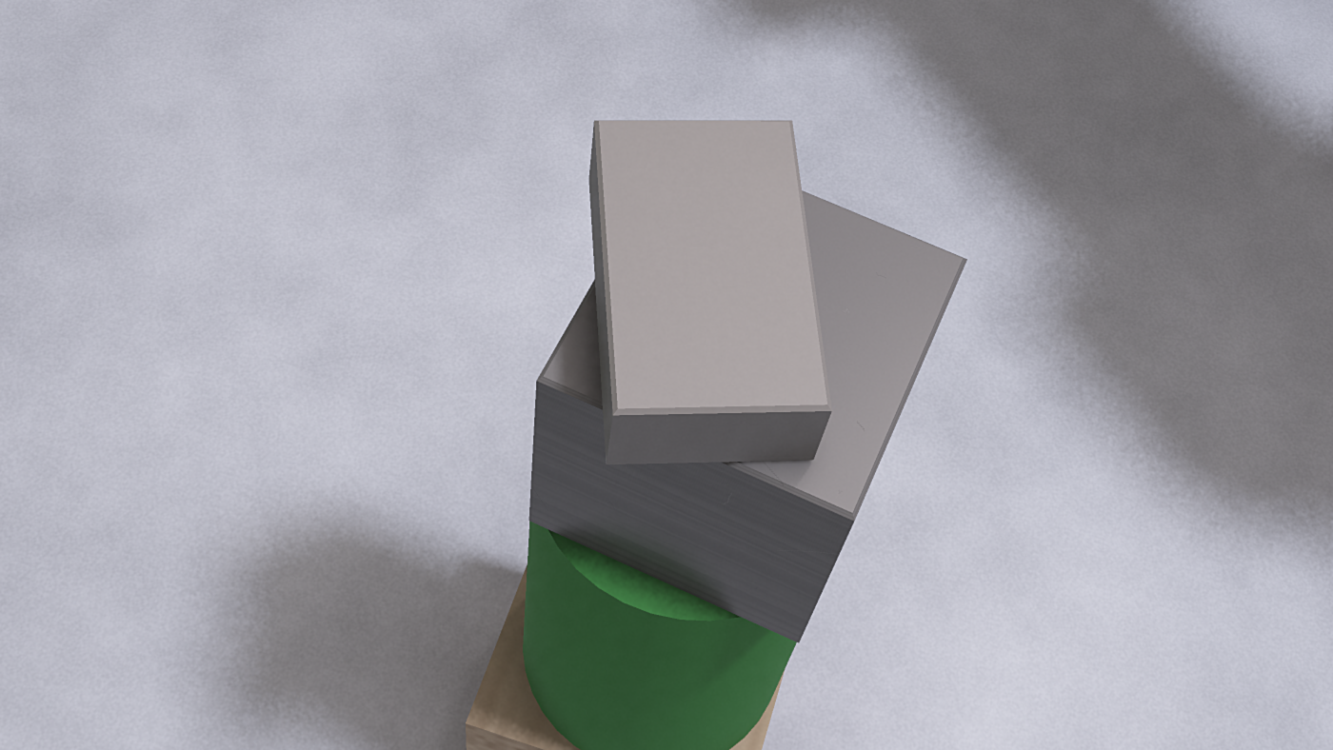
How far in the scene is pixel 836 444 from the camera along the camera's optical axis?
0.644 ft

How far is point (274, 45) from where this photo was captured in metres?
0.424

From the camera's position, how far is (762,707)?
28.5 cm

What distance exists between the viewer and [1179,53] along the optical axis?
0.451 m

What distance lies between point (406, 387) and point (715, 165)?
0.194 m

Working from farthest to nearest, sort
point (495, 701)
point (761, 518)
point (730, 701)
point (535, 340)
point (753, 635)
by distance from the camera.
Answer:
point (535, 340) > point (495, 701) > point (730, 701) > point (753, 635) > point (761, 518)

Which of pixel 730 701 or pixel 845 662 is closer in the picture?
pixel 730 701

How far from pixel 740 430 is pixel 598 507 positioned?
0.125 ft

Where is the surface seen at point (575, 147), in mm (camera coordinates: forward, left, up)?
(417, 23, 57)

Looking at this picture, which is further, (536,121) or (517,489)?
(536,121)

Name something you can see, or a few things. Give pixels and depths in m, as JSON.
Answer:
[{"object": "block", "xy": [705, 293], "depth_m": 0.190}]

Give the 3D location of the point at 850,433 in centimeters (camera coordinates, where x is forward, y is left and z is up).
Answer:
(19.7, -2.2, -0.7)

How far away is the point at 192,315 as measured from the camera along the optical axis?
383 millimetres

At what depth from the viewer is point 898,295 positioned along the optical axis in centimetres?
20.8

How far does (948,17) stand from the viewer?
0.450 metres

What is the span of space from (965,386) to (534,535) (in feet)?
0.573

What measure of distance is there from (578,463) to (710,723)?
3.02 inches

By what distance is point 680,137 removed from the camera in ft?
0.657
